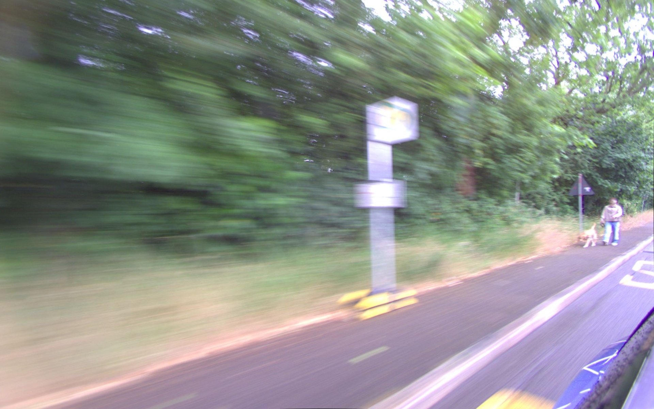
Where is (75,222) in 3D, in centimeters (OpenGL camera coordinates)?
(-309, -27, -423)

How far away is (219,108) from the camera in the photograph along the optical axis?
418cm

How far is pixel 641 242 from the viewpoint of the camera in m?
11.8

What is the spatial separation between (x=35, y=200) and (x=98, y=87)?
1577 millimetres

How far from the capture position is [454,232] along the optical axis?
31.2 feet

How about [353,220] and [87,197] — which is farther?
[353,220]

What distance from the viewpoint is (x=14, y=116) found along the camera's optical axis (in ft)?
11.0

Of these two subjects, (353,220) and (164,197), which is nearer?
(164,197)

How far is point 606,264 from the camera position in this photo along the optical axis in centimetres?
766

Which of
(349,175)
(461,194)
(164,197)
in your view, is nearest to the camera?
(164,197)

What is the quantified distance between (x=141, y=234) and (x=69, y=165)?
5.71ft

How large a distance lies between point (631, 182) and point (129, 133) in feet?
74.0

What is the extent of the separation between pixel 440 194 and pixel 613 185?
12728 millimetres

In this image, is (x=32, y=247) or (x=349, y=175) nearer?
(x=32, y=247)

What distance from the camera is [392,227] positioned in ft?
27.9

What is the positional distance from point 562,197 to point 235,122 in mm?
19068

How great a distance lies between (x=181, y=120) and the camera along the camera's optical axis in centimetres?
398

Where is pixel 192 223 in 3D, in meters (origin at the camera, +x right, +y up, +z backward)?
(-1.98, -0.33, -5.18)

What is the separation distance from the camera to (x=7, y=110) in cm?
303

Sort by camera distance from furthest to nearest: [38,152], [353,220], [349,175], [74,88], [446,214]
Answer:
[446,214]
[353,220]
[349,175]
[74,88]
[38,152]

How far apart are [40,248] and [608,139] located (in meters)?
22.9

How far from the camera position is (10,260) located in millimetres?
3497

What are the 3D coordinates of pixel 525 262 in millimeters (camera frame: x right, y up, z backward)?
(4655, -1370, -7749)
